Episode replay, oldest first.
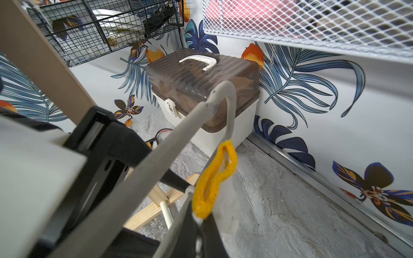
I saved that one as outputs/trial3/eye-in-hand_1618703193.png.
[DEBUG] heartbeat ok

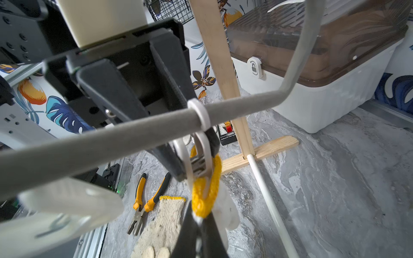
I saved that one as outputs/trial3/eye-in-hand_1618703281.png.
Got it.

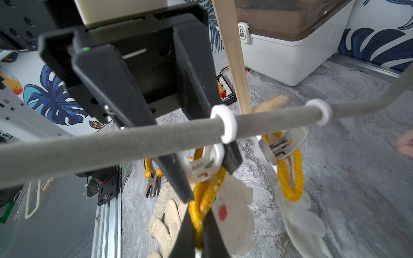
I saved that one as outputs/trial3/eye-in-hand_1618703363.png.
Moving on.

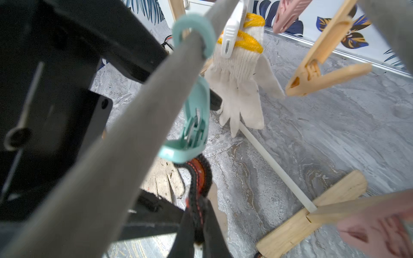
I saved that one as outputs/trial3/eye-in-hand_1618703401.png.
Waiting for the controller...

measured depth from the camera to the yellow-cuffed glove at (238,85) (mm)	212
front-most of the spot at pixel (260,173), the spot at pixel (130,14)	spot at pixel (130,14)
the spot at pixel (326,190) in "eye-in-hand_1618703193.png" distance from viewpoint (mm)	326
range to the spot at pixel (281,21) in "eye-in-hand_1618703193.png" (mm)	155
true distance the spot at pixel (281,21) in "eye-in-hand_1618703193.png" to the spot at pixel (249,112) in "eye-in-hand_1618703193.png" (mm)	243
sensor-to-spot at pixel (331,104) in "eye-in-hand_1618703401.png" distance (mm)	339
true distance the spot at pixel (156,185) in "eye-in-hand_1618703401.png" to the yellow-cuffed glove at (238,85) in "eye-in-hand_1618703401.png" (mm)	267
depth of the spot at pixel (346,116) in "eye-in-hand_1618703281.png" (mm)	333
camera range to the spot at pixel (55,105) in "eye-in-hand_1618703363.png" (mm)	592
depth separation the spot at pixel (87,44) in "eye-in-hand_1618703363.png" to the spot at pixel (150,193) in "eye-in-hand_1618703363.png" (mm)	325
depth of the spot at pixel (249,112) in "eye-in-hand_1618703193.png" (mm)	383
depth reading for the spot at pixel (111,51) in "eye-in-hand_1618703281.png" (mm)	103
